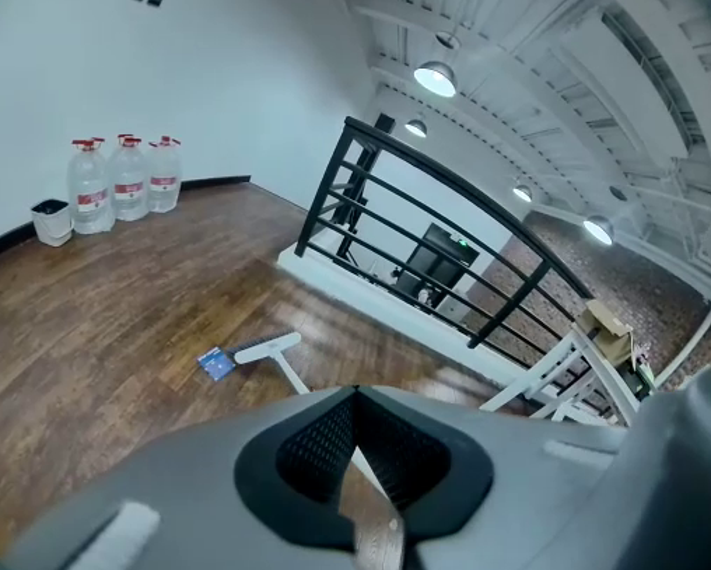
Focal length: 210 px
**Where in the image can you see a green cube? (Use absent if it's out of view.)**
absent

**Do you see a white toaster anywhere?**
no

**depth from camera for the blue scrap
In cm, please. Spell it out. (Use absent if it's out of view.)**
sixty-eight centimetres

